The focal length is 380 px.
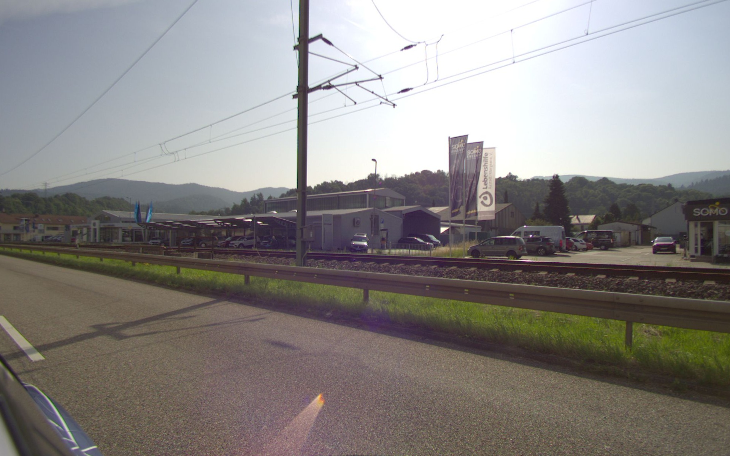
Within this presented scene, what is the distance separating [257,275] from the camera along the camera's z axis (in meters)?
8.96

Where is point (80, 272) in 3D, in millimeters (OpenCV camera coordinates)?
(-11463, 1817, 15617)

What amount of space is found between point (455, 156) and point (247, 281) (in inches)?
866

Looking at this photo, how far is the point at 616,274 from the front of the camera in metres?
8.77

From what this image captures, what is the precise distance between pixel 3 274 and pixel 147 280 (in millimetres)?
8406

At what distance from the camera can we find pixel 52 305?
8243 millimetres

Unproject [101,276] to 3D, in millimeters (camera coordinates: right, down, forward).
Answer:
(-9496, 1763, 13983)

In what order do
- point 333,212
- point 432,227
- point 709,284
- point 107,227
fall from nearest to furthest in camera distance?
point 709,284 → point 333,212 → point 432,227 → point 107,227

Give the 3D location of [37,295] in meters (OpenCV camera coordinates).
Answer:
(-8.24, 1.70, 9.70)

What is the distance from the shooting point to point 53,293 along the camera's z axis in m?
9.85

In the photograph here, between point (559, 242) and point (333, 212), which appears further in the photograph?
point (333, 212)

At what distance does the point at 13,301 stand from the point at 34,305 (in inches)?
47.6

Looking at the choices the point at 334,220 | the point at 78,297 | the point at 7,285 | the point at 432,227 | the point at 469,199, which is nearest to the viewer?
the point at 78,297

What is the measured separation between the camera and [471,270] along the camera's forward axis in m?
10.3

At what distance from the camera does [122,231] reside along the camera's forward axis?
77035 millimetres

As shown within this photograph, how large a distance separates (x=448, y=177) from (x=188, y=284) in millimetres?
22462

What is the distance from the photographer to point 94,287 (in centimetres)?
1096

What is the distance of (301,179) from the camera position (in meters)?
12.4

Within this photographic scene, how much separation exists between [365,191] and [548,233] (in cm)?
2712

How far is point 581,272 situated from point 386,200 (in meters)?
50.5

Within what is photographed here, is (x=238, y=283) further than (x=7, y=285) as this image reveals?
No

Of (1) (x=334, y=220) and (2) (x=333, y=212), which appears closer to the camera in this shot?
(1) (x=334, y=220)

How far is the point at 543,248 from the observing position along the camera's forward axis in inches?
1283
